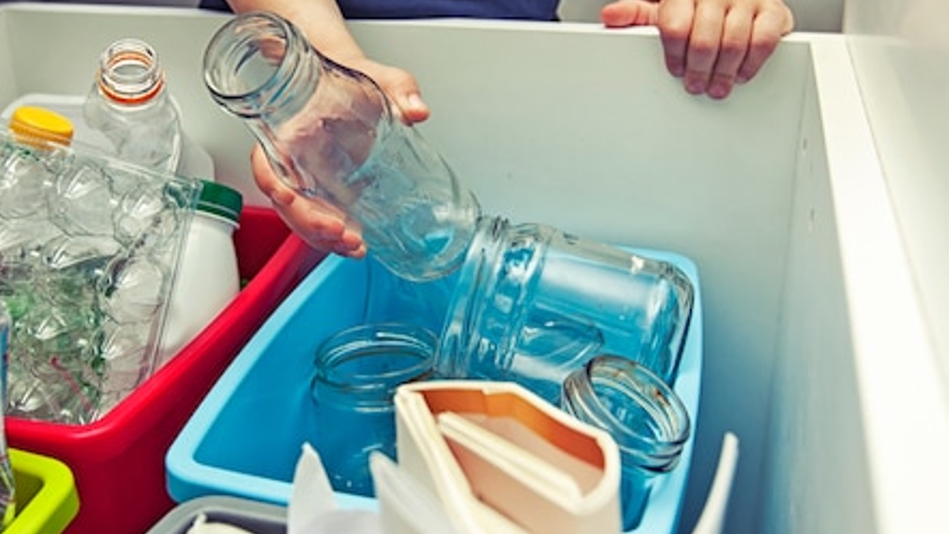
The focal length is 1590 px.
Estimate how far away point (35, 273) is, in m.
0.81
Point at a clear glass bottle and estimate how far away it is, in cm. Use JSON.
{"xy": [343, 144], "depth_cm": 82.6}
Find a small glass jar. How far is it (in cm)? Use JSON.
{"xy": [560, 307], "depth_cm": 80.6}
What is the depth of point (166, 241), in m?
0.82
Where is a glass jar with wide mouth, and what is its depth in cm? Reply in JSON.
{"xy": [363, 395], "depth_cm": 75.9}
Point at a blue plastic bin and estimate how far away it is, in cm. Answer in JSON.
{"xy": [283, 412], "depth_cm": 79.7}
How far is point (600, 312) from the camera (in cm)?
80.0
